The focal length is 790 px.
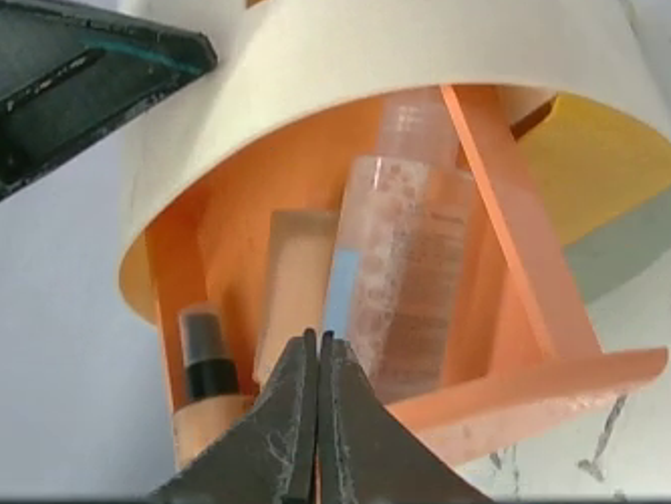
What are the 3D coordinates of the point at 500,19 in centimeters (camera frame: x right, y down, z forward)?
(5.3, -7.5, 25.5)

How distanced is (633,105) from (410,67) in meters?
0.087

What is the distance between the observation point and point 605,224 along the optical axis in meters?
0.319

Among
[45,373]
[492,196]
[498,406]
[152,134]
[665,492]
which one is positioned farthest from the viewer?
[45,373]

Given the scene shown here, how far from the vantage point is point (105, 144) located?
627 mm

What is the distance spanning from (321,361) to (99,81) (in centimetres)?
16.2

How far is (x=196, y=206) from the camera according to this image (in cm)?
39.5

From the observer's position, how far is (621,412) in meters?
0.399

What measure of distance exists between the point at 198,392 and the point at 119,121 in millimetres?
120

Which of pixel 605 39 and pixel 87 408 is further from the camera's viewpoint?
pixel 87 408

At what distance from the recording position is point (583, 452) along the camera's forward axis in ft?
1.347

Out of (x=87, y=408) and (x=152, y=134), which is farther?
(x=87, y=408)

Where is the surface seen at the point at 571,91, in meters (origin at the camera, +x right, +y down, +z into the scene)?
(0.075, -0.051, 0.250)

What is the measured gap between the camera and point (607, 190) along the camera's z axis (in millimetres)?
294

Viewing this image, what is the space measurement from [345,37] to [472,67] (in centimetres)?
4.1

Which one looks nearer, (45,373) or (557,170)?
(557,170)

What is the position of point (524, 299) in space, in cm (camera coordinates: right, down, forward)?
(5.0, 1.3, 21.0)

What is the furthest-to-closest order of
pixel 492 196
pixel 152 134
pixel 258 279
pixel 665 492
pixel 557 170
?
pixel 665 492
pixel 258 279
pixel 152 134
pixel 557 170
pixel 492 196

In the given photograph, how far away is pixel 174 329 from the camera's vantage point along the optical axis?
35.4 cm

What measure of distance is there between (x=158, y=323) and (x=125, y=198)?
7.0cm

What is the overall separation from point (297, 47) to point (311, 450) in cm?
18.2

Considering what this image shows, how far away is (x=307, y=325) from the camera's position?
27.9 centimetres

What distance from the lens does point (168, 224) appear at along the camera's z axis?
38.4 cm
